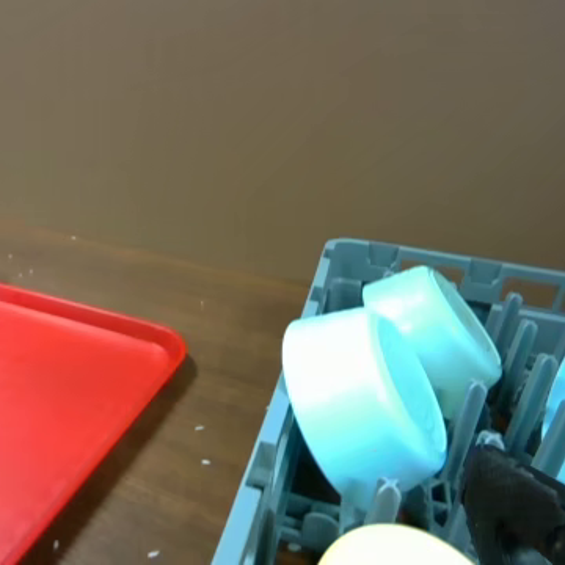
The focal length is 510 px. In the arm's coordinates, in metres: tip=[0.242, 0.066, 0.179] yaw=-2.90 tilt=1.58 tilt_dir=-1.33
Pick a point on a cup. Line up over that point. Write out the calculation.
Cup: pixel (363, 400)
Spot straight below the gripper: below the image
Gap right in the image ≈ 0.077 m
Gap up in the image ≈ 0.137 m
Image right, in the arm's axes = (cos(yaw), sin(yaw)) = (cos(-2.90), sin(-2.90)) = (-0.971, -0.239)
Image up, in the arm's axes = (-sin(yaw), cos(yaw)) = (0.239, -0.971)
Move = gap right × image right + gap up × image up = 0.077 × (-0.971, -0.239) + 0.137 × (0.239, -0.971) = (-0.042, -0.151) m
Target = tip + move = (0.242, 0.066) + (-0.042, -0.151) = (0.200, -0.085) m
Distance to move = √((-0.042)² + (-0.151)²) = 0.157 m
Already lined up (within 0.02 m)? 0.157 ≥ 0.02, so no
